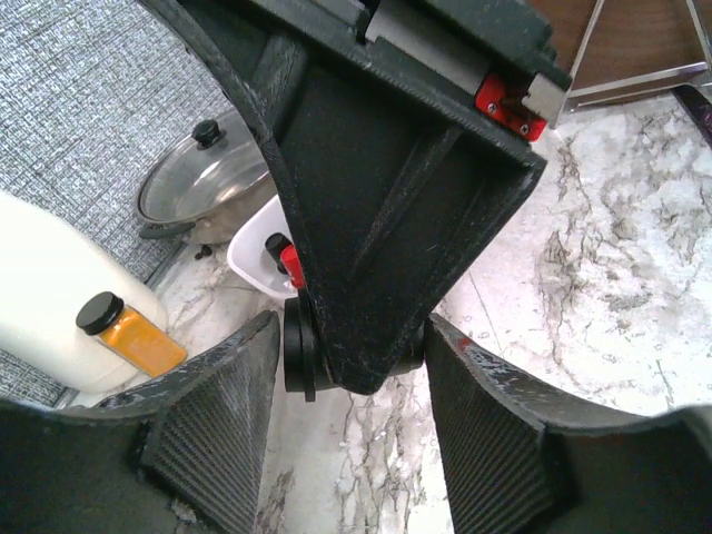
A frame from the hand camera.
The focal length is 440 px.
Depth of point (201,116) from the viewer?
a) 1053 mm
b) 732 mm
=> b
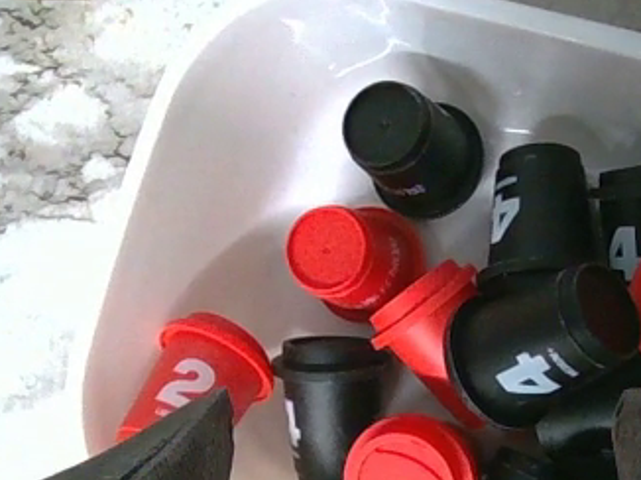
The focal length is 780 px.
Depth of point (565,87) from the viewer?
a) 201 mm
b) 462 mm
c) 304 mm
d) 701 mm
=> a
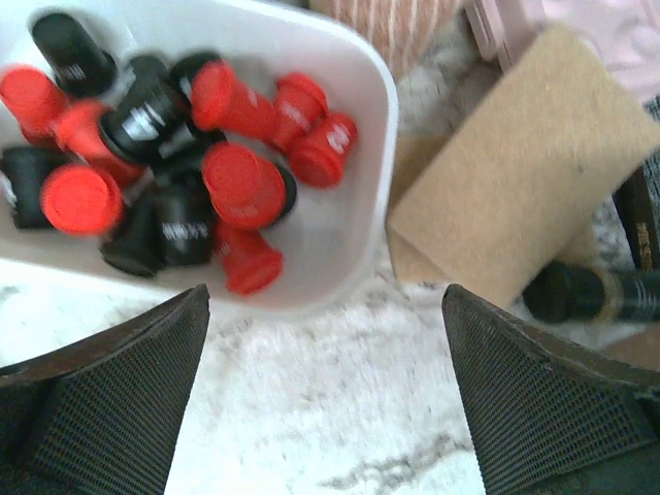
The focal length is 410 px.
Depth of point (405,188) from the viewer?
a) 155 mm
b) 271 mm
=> b
